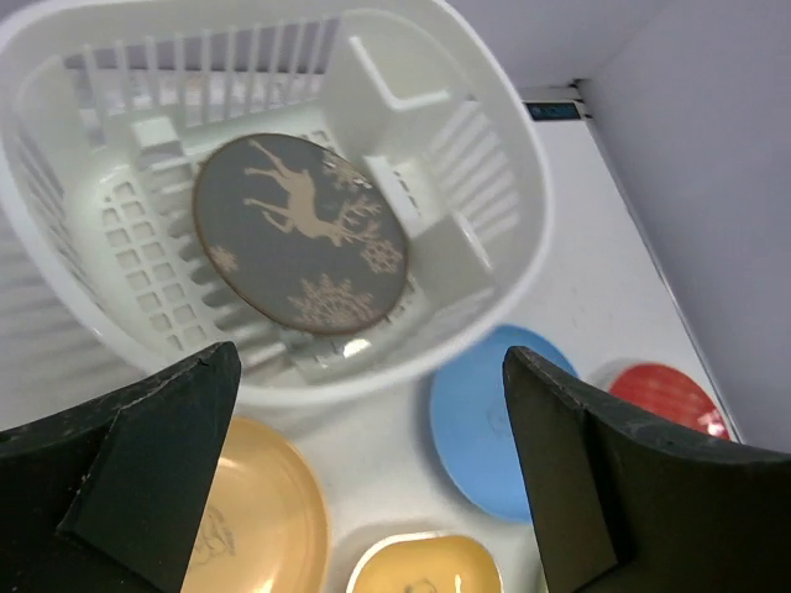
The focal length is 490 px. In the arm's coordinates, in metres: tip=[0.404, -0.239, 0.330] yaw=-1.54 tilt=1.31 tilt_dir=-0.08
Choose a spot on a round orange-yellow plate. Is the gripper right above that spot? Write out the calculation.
Round orange-yellow plate: at (262, 542)
Spot straight below the gripper: (242, 452)
Offset right in the image ≈ 0.025 m
Offset up in the image ≈ -0.070 m
Image right, in the arm's axes = (cos(yaw), sin(yaw)) = (cos(-1.54), sin(-1.54)) = (0.031, -1.000)
Image up, in the arm's axes = (-sin(yaw), cos(yaw)) = (1.000, 0.031)
Move = offset right · image right + offset up · image up = 0.025 · (0.031, -1.000) + (-0.070) · (1.000, 0.031) = (-0.069, -0.027) m
Goal = tip + move = (0.404, -0.239) + (-0.069, -0.027) = (0.335, -0.266) m
Length of the move = √((-0.069)² + (-0.027)²) = 0.074 m
Lined up (within 0.02 m)? 0.074 ≥ 0.02, so no
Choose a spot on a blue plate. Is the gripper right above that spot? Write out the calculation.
Blue plate: at (471, 426)
Spot straight below the gripper: (242, 452)
Offset right in the image ≈ 0.225 m
Offset up in the image ≈ 0.034 m
Image right, in the arm's axes = (cos(yaw), sin(yaw)) = (cos(-1.54), sin(-1.54)) = (0.031, -1.000)
Image up, in the arm's axes = (-sin(yaw), cos(yaw)) = (1.000, 0.031)
Move = offset right · image right + offset up · image up = 0.225 · (0.031, -1.000) + 0.034 · (1.000, 0.031) = (0.041, -0.224) m
Goal = tip + move = (0.404, -0.239) + (0.041, -0.224) = (0.445, -0.463) m
Length of the move = √(0.041² + (-0.224)²) = 0.228 m
Lined up (within 0.02 m)? 0.228 ≥ 0.02, so no
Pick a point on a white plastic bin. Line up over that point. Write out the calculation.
White plastic bin: at (393, 85)
Spot straight below the gripper: (242, 452)
Offset right in the image ≈ 0.096 m
Offset up in the image ≈ 0.350 m
Image right, in the arm's axes = (cos(yaw), sin(yaw)) = (cos(-1.54), sin(-1.54)) = (0.031, -1.000)
Image up, in the arm's axes = (-sin(yaw), cos(yaw)) = (1.000, 0.031)
Move = offset right · image right + offset up · image up = 0.096 · (0.031, -1.000) + 0.350 · (1.000, 0.031) = (0.353, -0.085) m
Goal = tip + move = (0.404, -0.239) + (0.353, -0.085) = (0.757, -0.324) m
Length of the move = √(0.353² + (-0.085)²) = 0.363 m
Lined up already (within 0.02 m)? 0.363 ≥ 0.02, so no
